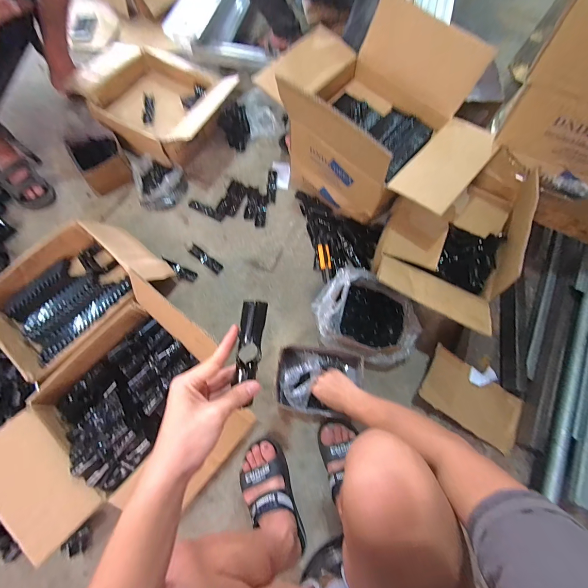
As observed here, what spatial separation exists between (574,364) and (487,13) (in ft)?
4.657

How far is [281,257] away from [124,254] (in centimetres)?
43.6

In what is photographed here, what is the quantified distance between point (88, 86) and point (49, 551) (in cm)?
124.8

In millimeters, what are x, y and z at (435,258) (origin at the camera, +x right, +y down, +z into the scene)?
(348, -87, 719)

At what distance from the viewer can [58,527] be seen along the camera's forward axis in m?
0.559

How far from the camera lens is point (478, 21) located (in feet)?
3.970

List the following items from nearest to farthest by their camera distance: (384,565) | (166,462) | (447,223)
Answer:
(166,462) < (384,565) < (447,223)

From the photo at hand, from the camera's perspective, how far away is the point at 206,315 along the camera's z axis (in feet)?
2.760

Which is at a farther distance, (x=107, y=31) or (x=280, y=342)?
(x=107, y=31)

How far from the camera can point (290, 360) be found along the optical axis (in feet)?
2.514

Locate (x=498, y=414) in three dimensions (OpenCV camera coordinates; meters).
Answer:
(0.516, 0.305, 0.739)

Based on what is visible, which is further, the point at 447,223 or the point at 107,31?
the point at 107,31

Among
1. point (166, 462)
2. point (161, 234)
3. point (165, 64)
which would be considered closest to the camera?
point (166, 462)

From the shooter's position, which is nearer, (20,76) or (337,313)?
(337,313)

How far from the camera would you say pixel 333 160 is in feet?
2.374

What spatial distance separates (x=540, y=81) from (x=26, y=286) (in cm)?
127.1

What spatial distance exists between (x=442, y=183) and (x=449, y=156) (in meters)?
0.067

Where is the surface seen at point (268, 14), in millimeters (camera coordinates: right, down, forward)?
(-91, -996, 1045)

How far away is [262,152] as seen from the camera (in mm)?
1017

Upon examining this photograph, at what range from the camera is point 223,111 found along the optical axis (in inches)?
40.39

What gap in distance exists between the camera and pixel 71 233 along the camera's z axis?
82.6 centimetres

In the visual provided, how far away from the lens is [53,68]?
1.024 meters

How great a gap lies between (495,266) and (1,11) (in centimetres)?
127.7
